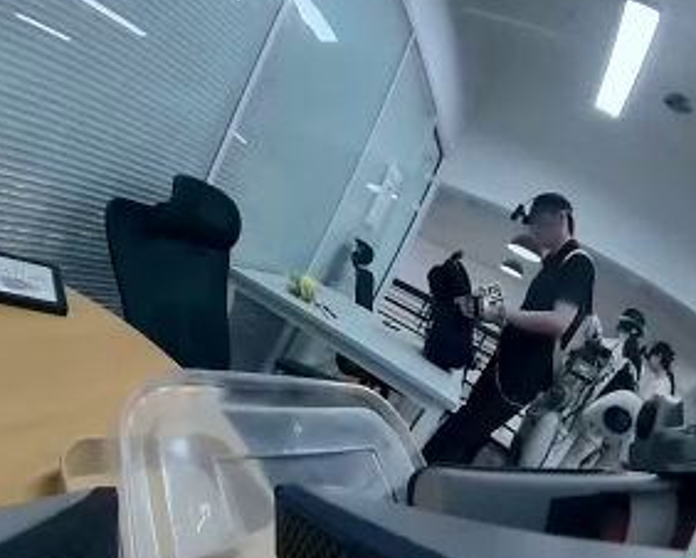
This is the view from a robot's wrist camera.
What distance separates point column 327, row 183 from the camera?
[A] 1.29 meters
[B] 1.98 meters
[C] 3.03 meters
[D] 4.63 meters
B
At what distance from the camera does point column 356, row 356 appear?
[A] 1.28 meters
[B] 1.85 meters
A
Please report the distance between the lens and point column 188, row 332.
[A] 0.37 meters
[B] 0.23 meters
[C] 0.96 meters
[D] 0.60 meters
C
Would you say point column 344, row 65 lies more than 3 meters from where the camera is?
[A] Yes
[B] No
B
